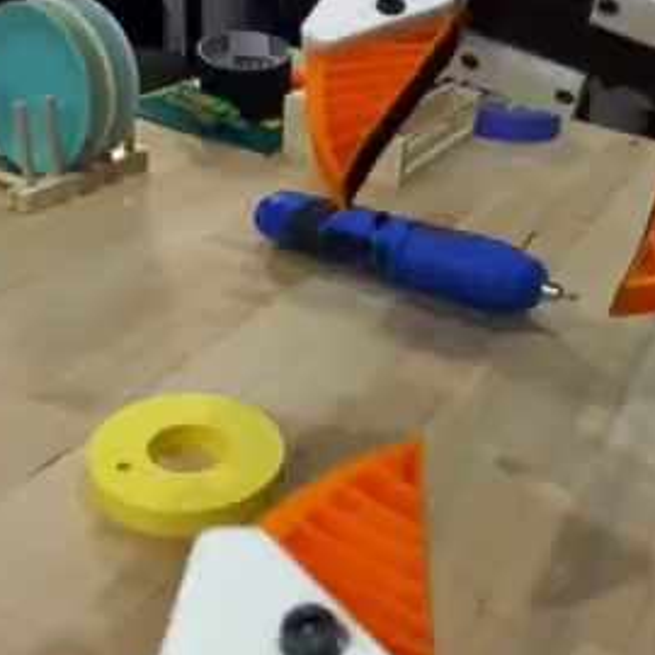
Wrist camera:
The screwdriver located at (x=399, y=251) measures 47 mm across.
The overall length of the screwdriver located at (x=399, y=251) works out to 221 mm.
